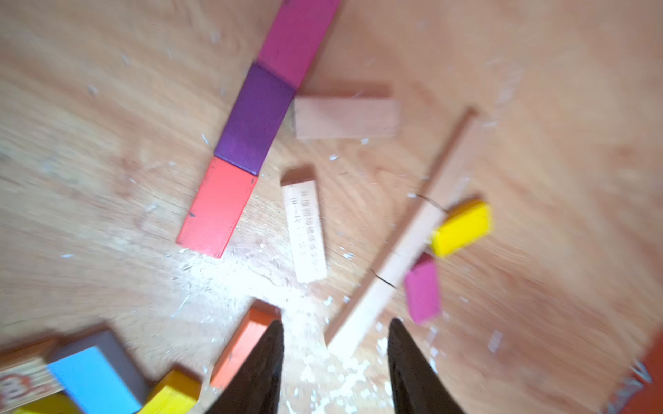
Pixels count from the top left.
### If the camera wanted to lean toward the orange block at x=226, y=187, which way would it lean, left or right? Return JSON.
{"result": "left"}

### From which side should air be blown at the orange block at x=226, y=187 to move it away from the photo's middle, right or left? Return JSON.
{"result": "right"}

